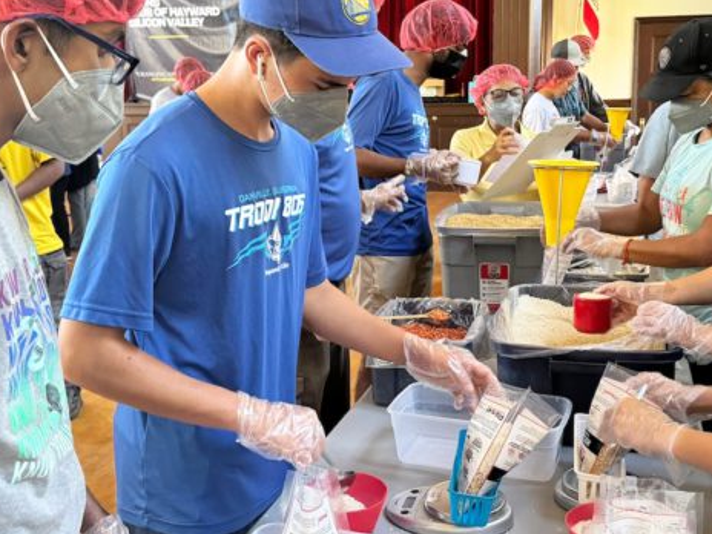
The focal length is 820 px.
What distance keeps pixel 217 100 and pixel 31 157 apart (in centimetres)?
173

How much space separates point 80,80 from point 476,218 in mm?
1698

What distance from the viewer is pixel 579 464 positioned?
1231mm

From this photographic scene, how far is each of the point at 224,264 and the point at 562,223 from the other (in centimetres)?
128

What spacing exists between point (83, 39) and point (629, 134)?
536 cm

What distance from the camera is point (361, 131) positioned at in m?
2.77

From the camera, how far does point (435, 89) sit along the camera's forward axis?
8005 millimetres

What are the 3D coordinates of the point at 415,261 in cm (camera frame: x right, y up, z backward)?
(22, 2, -301)

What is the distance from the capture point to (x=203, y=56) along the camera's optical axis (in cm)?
813

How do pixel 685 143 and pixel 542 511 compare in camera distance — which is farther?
pixel 685 143

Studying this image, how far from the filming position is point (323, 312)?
4.83 feet

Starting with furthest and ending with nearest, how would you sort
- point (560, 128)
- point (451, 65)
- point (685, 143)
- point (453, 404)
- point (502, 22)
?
point (502, 22) → point (451, 65) → point (560, 128) → point (685, 143) → point (453, 404)

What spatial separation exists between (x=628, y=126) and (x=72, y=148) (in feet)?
18.2

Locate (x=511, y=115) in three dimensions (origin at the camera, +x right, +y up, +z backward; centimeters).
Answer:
(69, 67, -364)

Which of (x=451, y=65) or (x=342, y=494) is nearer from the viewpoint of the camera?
(x=342, y=494)

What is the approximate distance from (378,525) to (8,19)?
81 centimetres

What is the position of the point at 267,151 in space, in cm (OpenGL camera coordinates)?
(-13, 17, -122)

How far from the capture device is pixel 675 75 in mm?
2034

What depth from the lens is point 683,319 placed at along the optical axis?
150cm

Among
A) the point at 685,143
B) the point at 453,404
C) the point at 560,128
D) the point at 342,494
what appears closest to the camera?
the point at 342,494

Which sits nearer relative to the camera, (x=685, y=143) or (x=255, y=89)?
(x=255, y=89)

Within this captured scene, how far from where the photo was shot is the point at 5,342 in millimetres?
783

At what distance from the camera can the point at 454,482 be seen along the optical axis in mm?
1169
